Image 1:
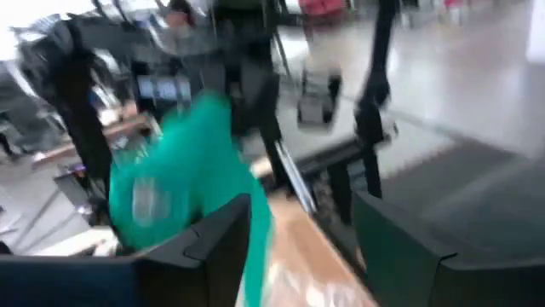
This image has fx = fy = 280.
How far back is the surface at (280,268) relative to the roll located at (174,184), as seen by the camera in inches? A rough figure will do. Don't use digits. Thirteen inches.
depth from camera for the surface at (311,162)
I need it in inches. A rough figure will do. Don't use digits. Twenty-six inches.
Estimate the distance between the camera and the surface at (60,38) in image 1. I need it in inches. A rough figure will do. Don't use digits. Fourteen inches.
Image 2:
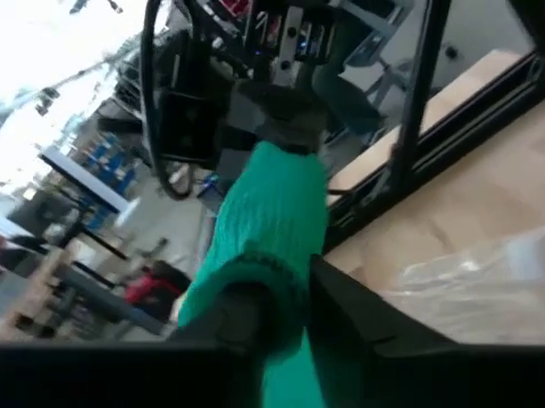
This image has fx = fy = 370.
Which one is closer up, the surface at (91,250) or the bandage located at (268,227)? The bandage located at (268,227).
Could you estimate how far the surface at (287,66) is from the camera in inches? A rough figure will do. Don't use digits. Nine inches.
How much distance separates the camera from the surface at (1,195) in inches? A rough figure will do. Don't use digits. One hundred forty inches.
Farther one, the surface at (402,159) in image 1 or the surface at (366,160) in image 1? The surface at (402,159) in image 1.
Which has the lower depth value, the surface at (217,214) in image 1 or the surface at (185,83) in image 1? The surface at (217,214) in image 1.
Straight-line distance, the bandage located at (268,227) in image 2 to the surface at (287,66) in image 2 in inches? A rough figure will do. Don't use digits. Seven inches.
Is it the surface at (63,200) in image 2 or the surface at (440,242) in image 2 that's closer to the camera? The surface at (440,242) in image 2.
